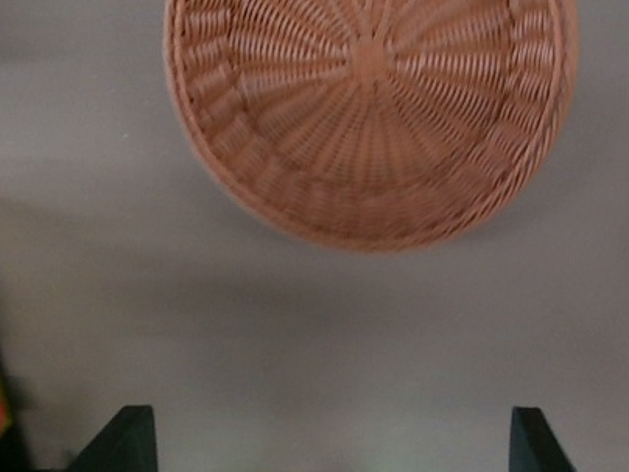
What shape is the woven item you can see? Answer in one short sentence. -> It is round.
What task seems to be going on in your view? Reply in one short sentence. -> The task isn't clear, but the open gripper may be about to pick something up or put something in the empty basket.
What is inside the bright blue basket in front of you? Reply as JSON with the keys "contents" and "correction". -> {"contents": null, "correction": "The basket is reddish-brown, not bright blue, and nothing can be seen inside it."}
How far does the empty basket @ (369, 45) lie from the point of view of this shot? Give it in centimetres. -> 45.9 centimetres.
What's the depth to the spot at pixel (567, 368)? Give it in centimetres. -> 56.6 centimetres.
